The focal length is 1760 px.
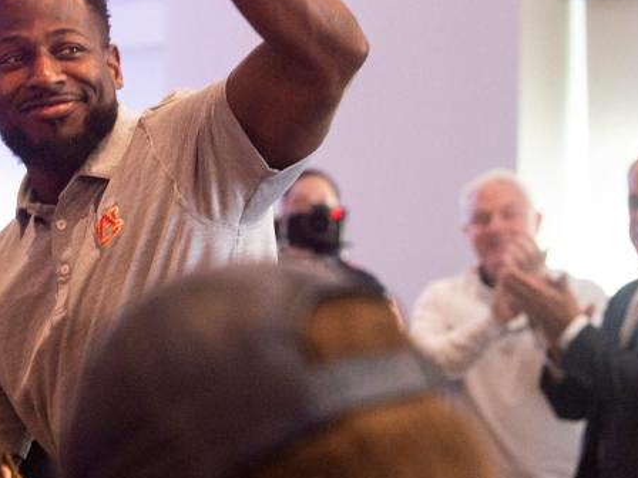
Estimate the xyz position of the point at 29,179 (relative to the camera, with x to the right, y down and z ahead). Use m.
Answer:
(-0.39, -0.08, 2.34)

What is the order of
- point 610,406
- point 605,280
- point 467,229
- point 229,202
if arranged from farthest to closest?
point 605,280, point 467,229, point 610,406, point 229,202

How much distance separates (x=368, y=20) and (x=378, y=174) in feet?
1.98

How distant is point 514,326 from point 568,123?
2.14 meters

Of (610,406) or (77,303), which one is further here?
(610,406)

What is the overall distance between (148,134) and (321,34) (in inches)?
13.7

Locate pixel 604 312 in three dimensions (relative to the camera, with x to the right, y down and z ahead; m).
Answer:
(0.72, 0.18, 4.53)

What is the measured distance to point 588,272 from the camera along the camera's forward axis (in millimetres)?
6827

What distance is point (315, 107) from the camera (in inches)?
77.6

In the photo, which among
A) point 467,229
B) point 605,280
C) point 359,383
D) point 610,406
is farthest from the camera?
point 605,280

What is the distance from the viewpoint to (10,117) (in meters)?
2.27

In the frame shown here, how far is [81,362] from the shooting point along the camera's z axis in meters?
2.17

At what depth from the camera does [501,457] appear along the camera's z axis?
478 centimetres

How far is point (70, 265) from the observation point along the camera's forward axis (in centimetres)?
222

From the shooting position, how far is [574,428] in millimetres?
4857

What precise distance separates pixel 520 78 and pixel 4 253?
436 cm

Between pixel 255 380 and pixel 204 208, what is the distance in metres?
1.36

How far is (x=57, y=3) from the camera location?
229 centimetres

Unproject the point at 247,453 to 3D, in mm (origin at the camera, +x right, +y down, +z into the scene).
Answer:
(-31, 91, 754)

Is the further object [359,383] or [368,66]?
[368,66]

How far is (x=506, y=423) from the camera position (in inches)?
189

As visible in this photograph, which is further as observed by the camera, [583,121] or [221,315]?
[583,121]

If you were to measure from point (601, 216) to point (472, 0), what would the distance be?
3.18 feet
